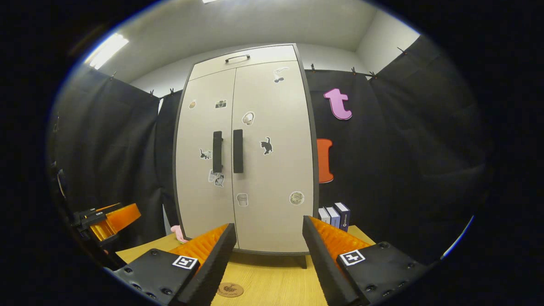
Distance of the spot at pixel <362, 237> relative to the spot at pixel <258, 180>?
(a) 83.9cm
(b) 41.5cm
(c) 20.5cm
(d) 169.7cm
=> (a)
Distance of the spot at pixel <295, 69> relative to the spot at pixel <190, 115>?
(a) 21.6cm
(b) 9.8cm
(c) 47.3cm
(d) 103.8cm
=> (c)
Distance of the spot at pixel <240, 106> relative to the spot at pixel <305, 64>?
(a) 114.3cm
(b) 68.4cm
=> (a)
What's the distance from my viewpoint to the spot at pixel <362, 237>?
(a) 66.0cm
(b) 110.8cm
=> (a)
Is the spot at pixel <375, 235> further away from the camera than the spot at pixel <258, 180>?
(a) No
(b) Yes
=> (b)
